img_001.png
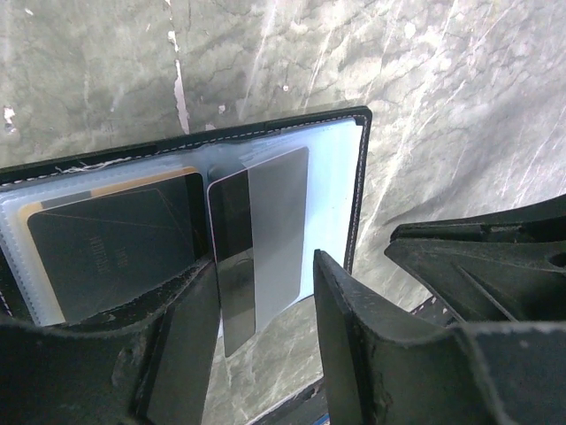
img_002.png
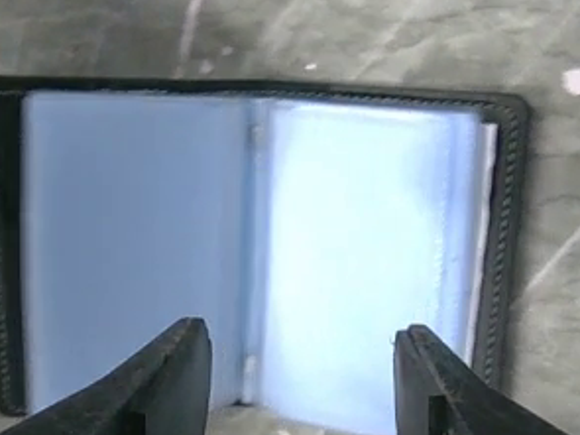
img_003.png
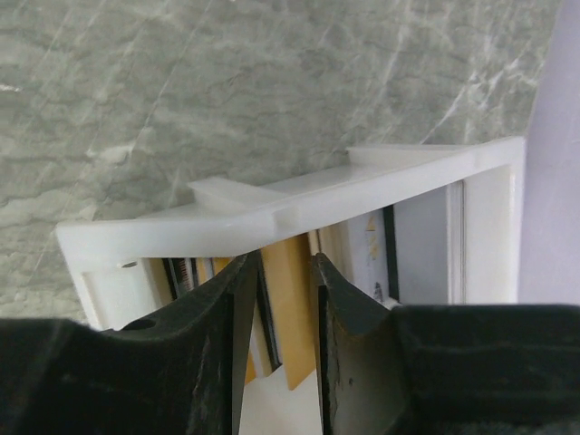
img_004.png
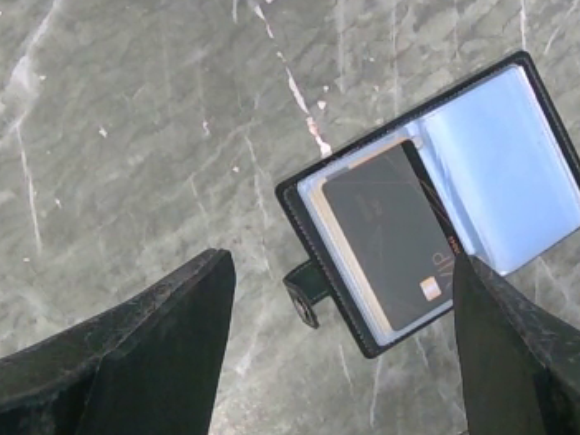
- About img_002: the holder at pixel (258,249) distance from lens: 0.23 meters.
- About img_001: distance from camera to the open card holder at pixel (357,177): 0.18 meters.
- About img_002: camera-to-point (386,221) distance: 0.22 meters.
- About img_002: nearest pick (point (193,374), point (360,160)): Point (193,374).
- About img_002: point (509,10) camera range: 0.20 meters.
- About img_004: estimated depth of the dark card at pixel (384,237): 0.33 meters.
